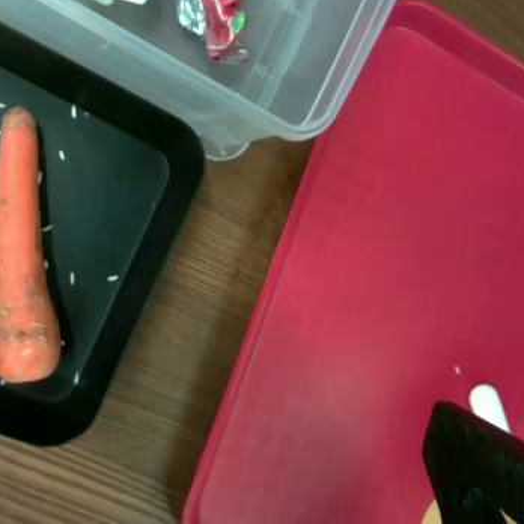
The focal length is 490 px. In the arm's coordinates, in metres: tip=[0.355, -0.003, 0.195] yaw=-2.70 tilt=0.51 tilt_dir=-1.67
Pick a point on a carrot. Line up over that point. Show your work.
Carrot: at (21, 341)
Spot straight below the gripper: (96, 301)
Error right in the picture ~ -0.040 m
Error up in the picture ~ -0.014 m
Picture right, in the arm's axes = (cos(yaw), sin(yaw)) = (cos(-2.70), sin(-2.70)) = (-0.904, -0.427)
Picture up, in the arm's axes = (-sin(yaw), cos(yaw)) = (0.427, -0.904)
Move = error right * picture right + error up * picture up = -0.040 * (-0.904, -0.427) + (-0.014) * (0.427, -0.904) = (0.030, 0.030) m
Goal = tip + move = (0.355, -0.003) + (0.030, 0.030) = (0.385, 0.027) m
Length of the move = sqrt(0.030**2 + 0.030**2) = 0.042 m
Lined up before moving (within 0.02 m)? 0.042 >= 0.02, so no
